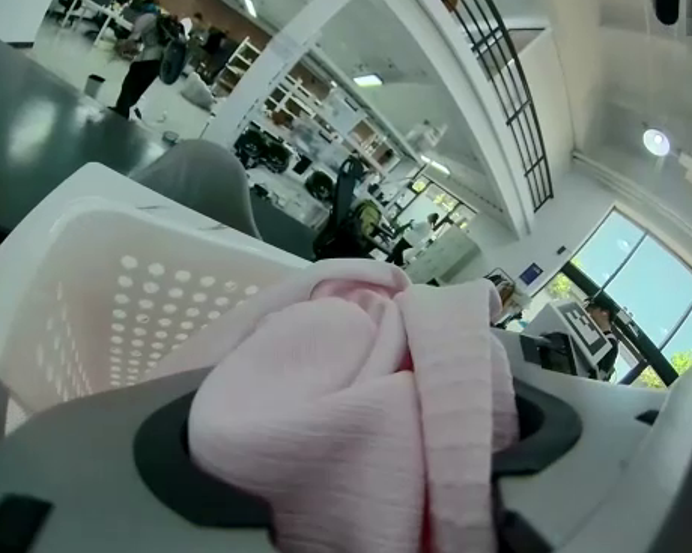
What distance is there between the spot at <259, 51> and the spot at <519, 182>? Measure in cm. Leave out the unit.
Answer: 702
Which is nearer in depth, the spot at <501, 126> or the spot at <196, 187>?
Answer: spot at <196, 187>
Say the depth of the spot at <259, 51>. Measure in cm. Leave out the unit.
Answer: 418
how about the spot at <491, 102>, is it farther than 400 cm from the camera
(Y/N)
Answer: N.
